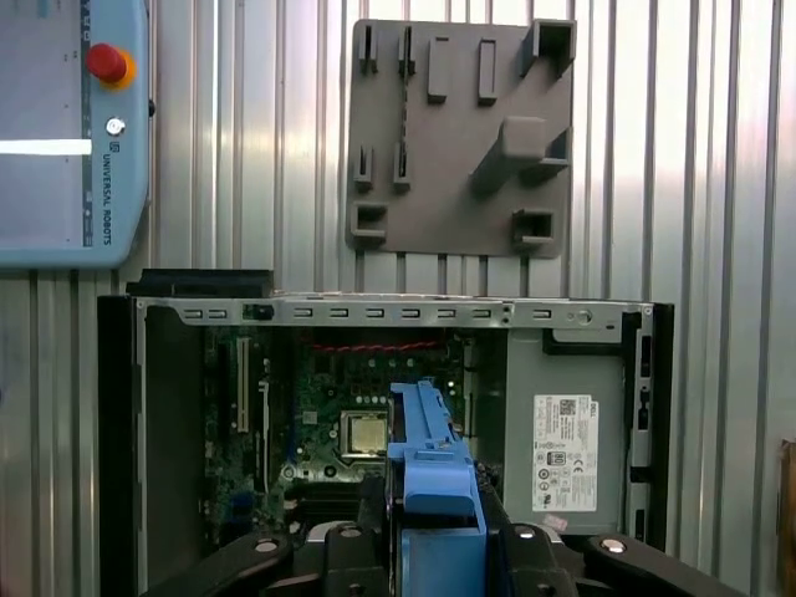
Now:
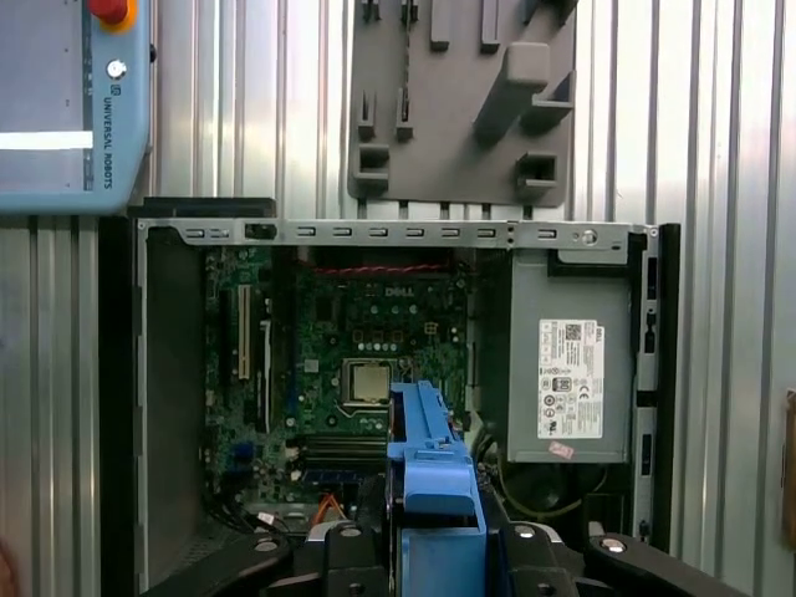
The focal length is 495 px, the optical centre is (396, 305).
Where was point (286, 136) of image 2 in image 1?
[284, 187]
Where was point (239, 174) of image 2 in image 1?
[237, 226]
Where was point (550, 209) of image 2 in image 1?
[547, 260]
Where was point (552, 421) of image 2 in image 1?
[547, 494]
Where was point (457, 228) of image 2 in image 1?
[452, 308]
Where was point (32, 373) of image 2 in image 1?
[33, 422]
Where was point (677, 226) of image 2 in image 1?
[670, 305]
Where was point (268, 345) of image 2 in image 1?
[266, 405]
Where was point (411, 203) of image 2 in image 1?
[408, 254]
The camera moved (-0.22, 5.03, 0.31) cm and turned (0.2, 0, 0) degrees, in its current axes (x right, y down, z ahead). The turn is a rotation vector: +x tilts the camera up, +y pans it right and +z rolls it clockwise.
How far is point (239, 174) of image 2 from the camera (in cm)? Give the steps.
In image 1: (237, 226)
Lens distortion: small
Without the rotation = (237, 226) rotated by (-0.2, 0, 0) degrees = (237, 228)
Parallax in y = 228 - 174 = 54 px
Pixels from centre = 228 - 305 = -77 px
Depth = (focal length × move down - pixels from centre × move ahead) / parallax = (495 × 5.03 - (-77) × 0.31) / 54 = (2489.85 - (-23.87)) / 54 = 2513.72 / 54 = 46.6 cm
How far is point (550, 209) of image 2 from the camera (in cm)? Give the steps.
In image 1: (547, 260)
Lens distortion: small
Without the rotation = (547, 260) rotated by (-0.2, 0, 0) degrees = (547, 262)
Parallax in y = 262 - 209 = 53 px
Pixels from centre = 262 - 305 = -43 px
Depth = (focal length × move down - pixels from centre × move ahead) / parallax = (495 × 5.03 - (-43) × 0.31) / 53 = (2489.85 - (-13.33)) / 53 = 2503.18 / 53 = 47.2 cm
